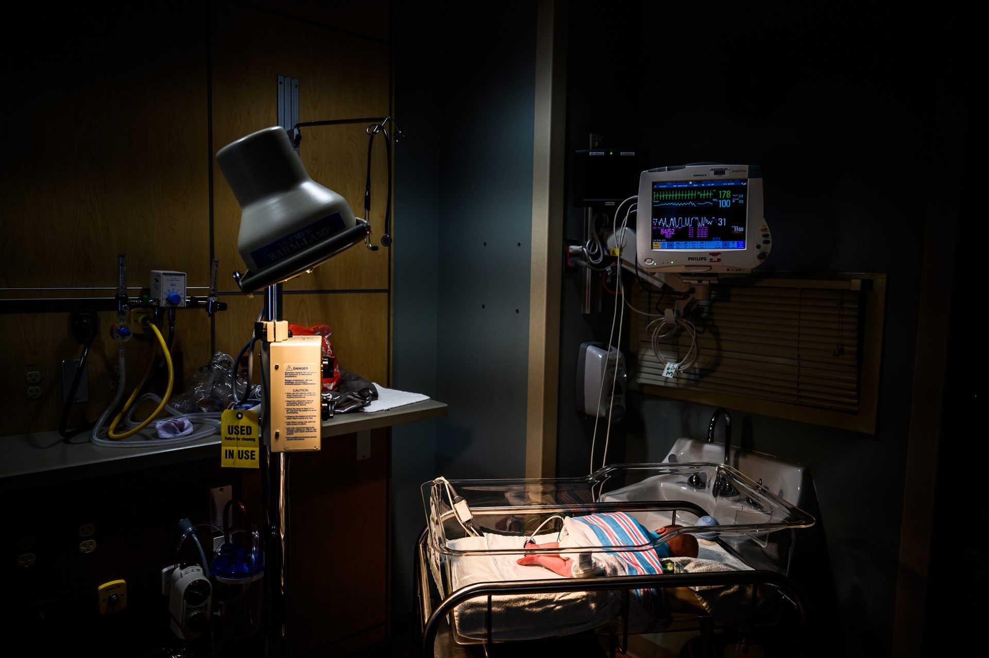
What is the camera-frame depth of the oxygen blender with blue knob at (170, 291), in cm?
210.5
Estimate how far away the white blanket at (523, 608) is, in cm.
141.2
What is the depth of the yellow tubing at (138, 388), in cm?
197.3
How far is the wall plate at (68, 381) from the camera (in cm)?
201.0
